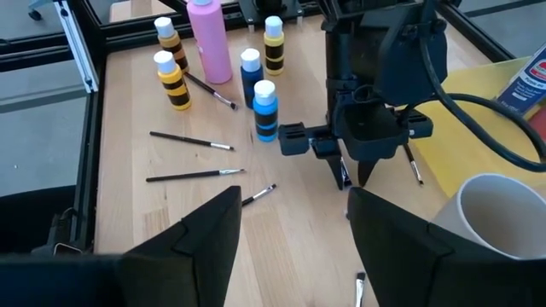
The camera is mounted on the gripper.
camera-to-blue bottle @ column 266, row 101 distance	363 mm
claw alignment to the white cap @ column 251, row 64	41 mm to the left, 33 mm up
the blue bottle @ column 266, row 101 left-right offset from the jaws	18 mm to the left
